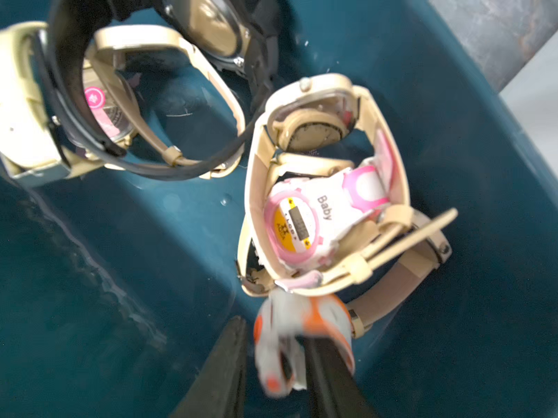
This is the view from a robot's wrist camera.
direct distance the white-and-orange watch @ (324,314)–point (391,369): 70mm
point (57,309) z-depth: 82mm
range to the white-and-orange watch @ (324,314): 78mm
point (494,242) depth value: 107mm
